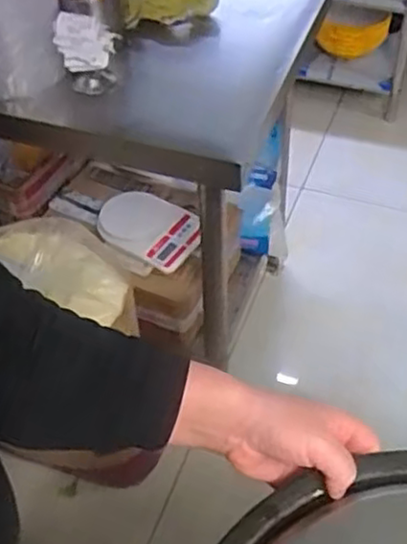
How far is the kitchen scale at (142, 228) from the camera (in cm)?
141.6
